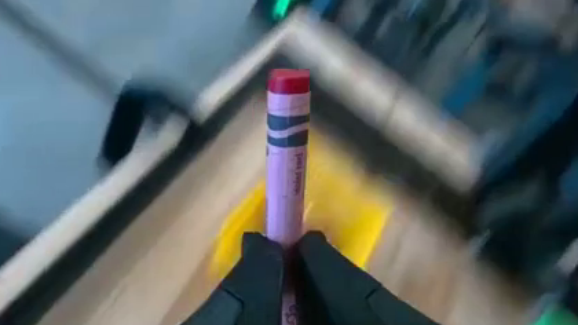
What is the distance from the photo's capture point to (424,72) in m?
2.298

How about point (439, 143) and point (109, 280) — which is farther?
point (439, 143)

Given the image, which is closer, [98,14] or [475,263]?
[475,263]

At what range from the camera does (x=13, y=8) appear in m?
1.505

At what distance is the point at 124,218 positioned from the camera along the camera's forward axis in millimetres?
347

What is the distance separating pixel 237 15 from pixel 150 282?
1.915 m

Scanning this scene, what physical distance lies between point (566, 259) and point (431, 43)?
196.5cm

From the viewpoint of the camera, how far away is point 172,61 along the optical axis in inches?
67.54

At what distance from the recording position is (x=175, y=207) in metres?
0.387

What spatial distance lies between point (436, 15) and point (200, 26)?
119.4cm

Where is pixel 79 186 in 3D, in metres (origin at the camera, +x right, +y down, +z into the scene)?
(-0.614, 0.071, 1.246)

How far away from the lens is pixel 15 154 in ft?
3.963

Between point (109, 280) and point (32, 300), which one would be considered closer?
point (32, 300)

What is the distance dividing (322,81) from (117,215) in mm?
327

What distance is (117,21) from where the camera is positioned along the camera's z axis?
5.594ft

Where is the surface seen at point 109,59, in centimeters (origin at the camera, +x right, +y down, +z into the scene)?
(-65.5, -37.2, 157.5)

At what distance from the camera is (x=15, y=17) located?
148.7 centimetres

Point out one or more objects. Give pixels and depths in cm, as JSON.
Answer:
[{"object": "pink crayon", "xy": [284, 194], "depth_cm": 9.2}]
